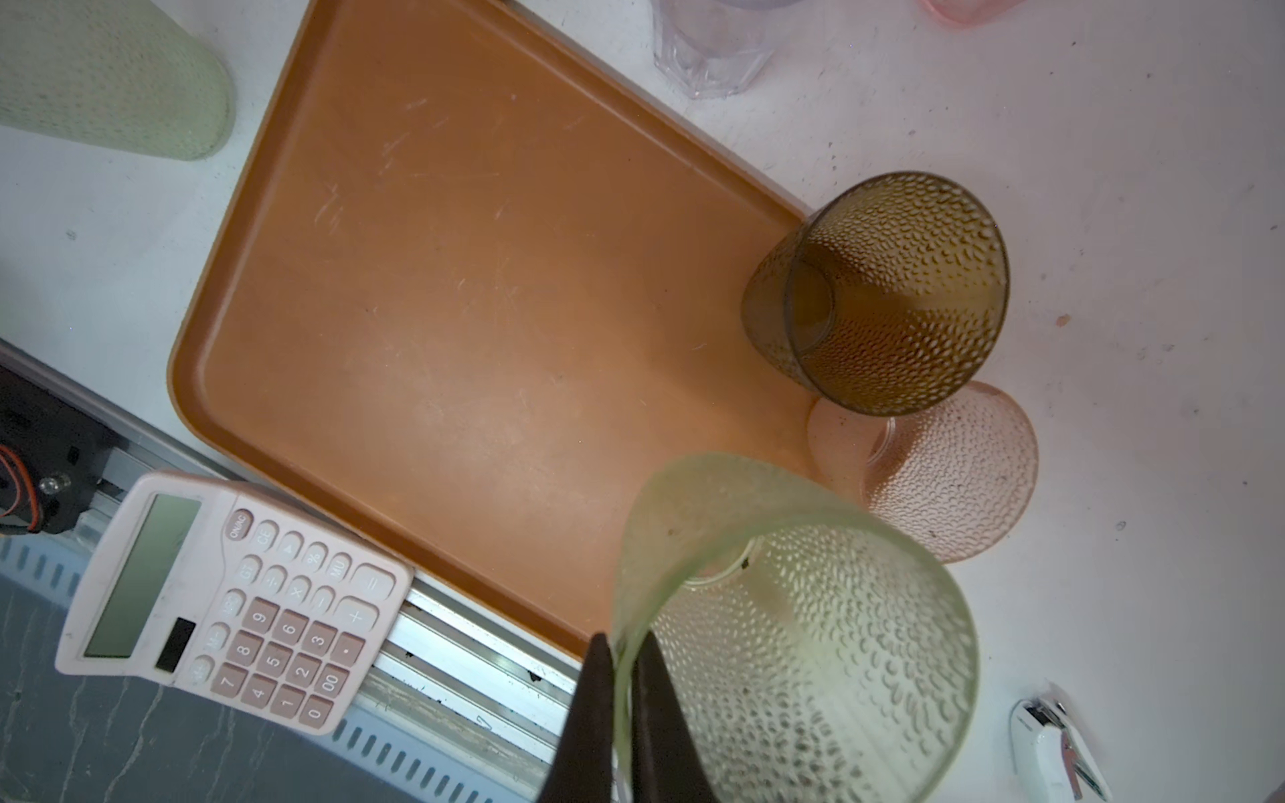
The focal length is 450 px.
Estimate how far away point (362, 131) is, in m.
0.237
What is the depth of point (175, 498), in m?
0.237
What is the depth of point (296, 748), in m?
0.297
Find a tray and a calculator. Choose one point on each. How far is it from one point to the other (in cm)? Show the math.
Tray: at (462, 341), depth ≈ 25.4 cm
Calculator: at (234, 603), depth ≈ 25.5 cm
Offset in the image plane ≈ 19.0 cm
Depth offset = 25.5 - 25.4 = 0.1 cm
Total distance = sqrt(offset in the image plane^2 + depth offset^2) = sqrt(19.0^2 + 0.1^2) = 19.0 cm
